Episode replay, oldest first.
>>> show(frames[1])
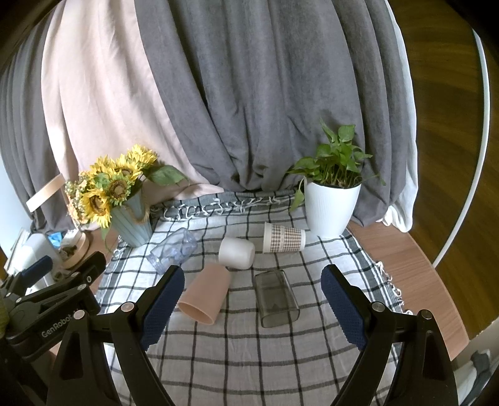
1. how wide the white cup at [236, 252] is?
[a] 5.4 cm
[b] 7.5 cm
b
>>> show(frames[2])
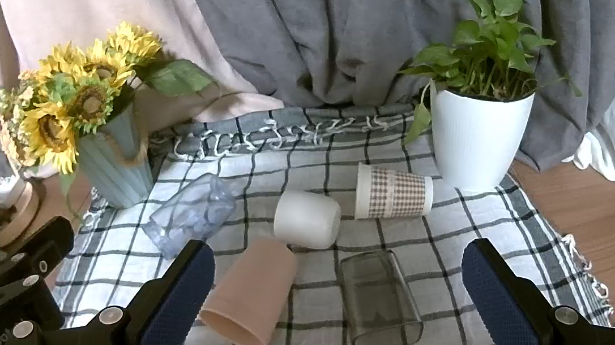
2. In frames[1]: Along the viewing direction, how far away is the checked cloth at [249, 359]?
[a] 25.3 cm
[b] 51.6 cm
a
